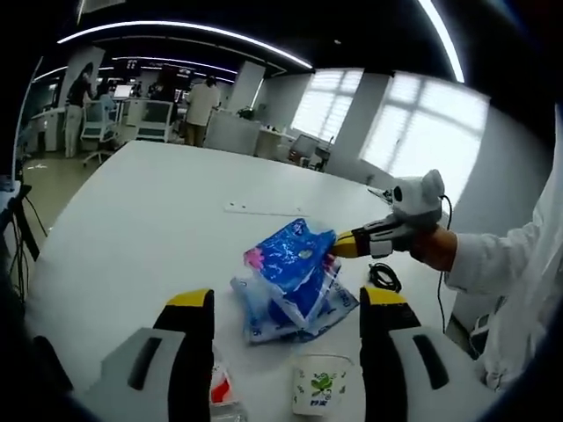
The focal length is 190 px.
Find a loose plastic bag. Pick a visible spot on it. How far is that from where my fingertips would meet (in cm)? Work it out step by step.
Where the fingertips would meet: pixel (283, 280), depth: about 12.4 cm
Loose plastic bag: pixel (299, 316), depth: about 16.8 cm
Ahead = object depth - fingertip depth = 16.8 - 12.4 = 4.4 cm
Right of the fingertips: about 1.5 cm
Down from the fingertips: about 6.1 cm
Total distance = sqrt(ahead^2 + right^2 + down^2) = sqrt(4.4^2 + 1.5^2 + 6.1^2) = 7.7 cm
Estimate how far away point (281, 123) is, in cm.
488.9
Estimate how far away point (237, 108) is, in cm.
505.5
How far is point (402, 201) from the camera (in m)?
0.227
